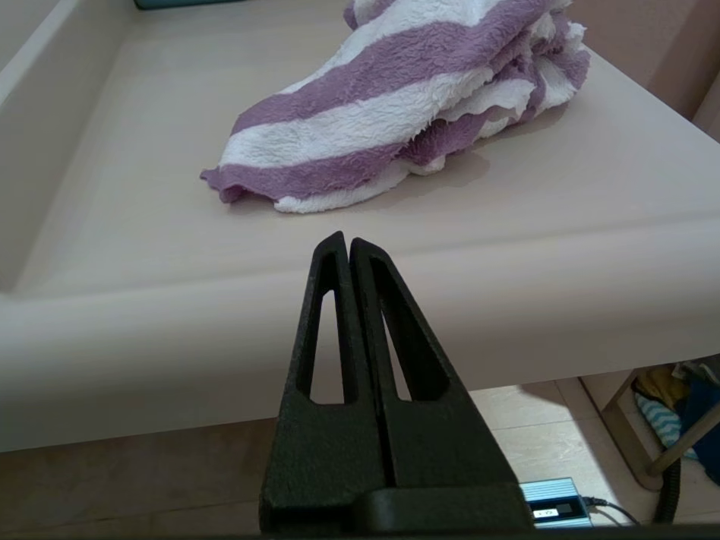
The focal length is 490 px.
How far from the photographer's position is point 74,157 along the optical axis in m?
0.274

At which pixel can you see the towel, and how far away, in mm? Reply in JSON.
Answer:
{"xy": [392, 116], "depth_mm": 213}

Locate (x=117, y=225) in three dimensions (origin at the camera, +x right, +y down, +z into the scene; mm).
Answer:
(-121, -22, 233)

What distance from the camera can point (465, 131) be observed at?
9.22 inches

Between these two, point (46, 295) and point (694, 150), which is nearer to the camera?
point (46, 295)

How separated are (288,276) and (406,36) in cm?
11.4

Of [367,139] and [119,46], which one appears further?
[119,46]

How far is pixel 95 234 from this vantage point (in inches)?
9.01

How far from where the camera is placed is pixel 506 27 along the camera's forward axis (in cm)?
20.4

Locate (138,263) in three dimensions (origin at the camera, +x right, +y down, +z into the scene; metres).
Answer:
(-0.101, -0.003, 0.215)

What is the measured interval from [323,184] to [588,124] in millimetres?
165

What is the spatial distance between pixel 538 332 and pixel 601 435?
91.5cm

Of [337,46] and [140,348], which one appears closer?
[140,348]

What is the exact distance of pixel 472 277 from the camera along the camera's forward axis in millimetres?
206

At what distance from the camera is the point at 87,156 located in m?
0.273

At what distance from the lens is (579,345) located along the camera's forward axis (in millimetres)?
229

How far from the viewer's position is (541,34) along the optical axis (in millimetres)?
234

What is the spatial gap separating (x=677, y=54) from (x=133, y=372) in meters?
0.656
